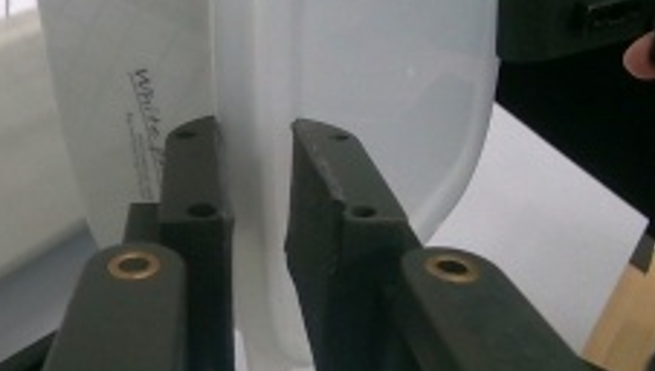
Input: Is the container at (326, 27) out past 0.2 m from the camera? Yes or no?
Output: no
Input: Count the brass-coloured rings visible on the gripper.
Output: Two
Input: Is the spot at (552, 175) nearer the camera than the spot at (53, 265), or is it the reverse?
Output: the spot at (53, 265)
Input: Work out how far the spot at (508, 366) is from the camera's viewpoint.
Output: 0.065 m
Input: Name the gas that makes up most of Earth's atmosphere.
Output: Nitrogen
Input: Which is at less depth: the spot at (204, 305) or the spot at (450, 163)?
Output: the spot at (204, 305)
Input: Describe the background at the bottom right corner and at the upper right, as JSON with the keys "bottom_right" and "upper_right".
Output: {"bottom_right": "light brown, wood-like surface", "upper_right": "black area"}
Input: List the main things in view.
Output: Dark gripper fingers, translucent white plastic container, white sheet, black device, part of a fingertip
